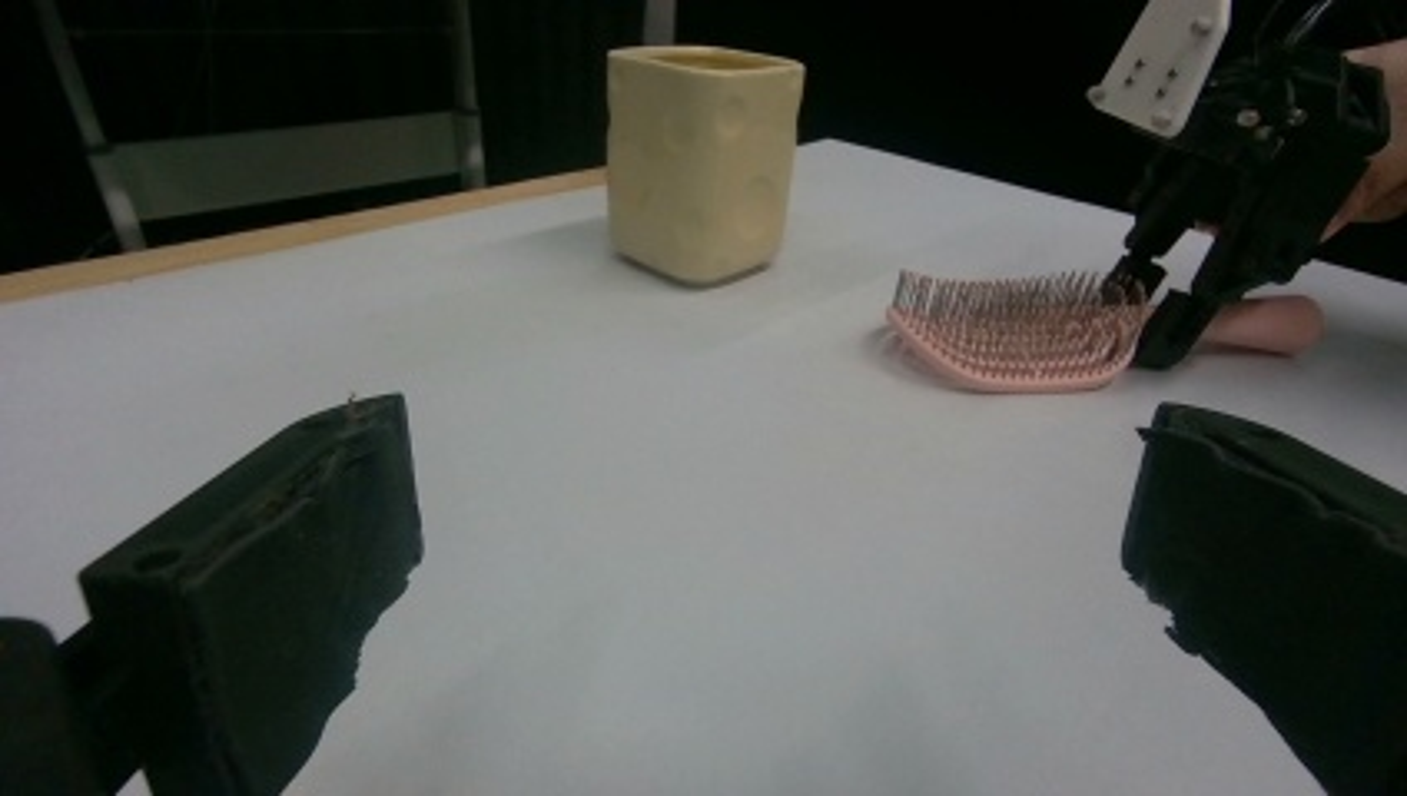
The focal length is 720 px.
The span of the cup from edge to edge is 9.8 centimetres.
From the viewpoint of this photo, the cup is 33.5 centimetres away.
